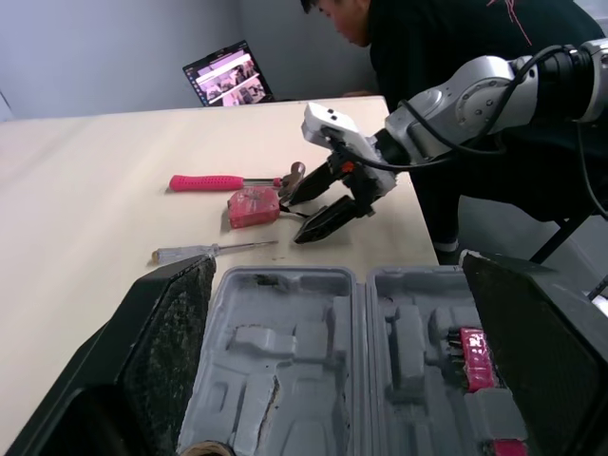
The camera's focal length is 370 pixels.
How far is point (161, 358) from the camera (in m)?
0.066
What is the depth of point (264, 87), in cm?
110.4
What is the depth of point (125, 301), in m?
0.069
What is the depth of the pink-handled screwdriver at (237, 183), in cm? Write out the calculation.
Actual span: about 14.4 cm
Endpoints: (170, 183), (281, 183)
Span in pixels = 281 - 170 = 111 px
Distance = focal length * actual span / span in pixels = 370 * 14.4 / 111 = 48.0 cm
